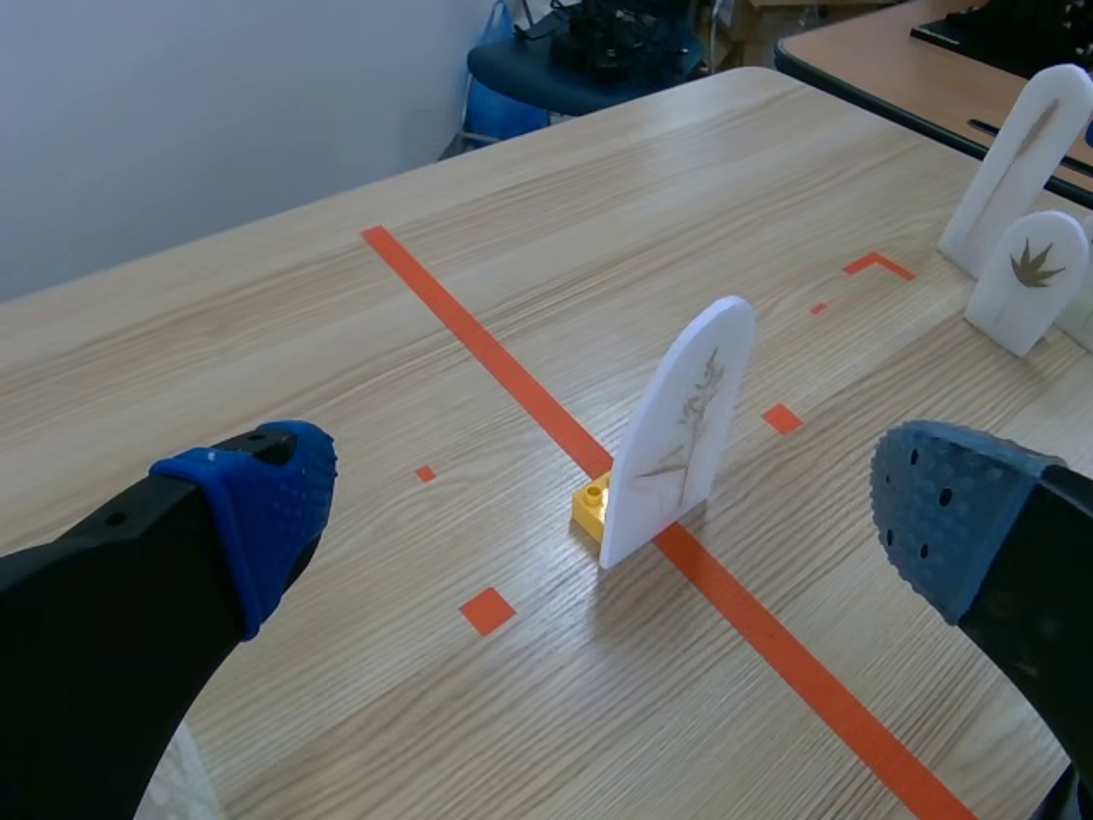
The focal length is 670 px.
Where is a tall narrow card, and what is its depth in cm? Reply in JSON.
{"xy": [1025, 161], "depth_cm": 46.4}
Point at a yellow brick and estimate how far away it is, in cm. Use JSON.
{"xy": [591, 504], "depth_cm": 34.6}
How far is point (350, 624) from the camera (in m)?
0.319
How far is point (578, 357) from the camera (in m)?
0.446
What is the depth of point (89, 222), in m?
1.087
